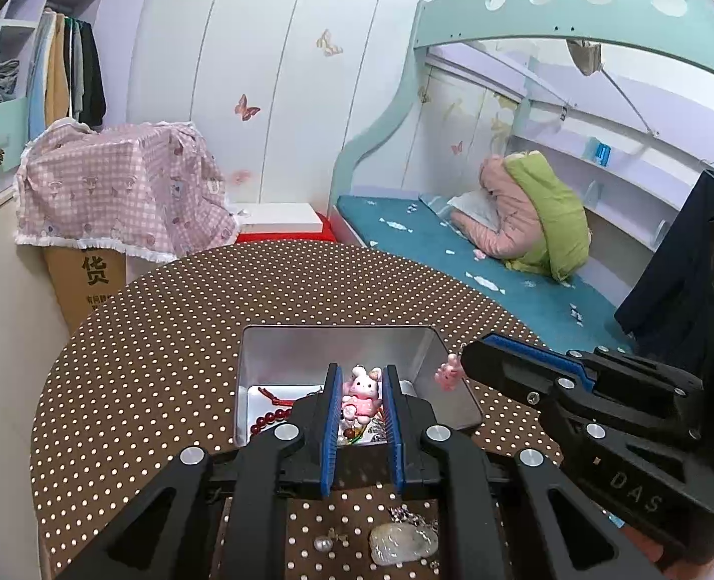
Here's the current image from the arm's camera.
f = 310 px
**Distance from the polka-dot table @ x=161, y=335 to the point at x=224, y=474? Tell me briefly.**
Around 0.251 m.

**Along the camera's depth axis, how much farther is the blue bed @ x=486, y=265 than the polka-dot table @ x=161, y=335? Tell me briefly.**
I'd say 1.003 m.

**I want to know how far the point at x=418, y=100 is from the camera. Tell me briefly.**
Close to 1.452 m.

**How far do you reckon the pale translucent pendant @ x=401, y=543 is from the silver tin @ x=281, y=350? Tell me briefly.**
It's about 0.157 m.

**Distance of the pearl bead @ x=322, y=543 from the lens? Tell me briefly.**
About 0.136 m from the camera.

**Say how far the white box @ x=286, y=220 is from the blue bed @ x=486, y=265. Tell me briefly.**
Close to 0.923 m.

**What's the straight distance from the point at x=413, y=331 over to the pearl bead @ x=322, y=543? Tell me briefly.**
I'd say 0.166 m.

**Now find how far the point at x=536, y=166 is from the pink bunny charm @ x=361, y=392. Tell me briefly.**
Around 1.517 m, point to point.

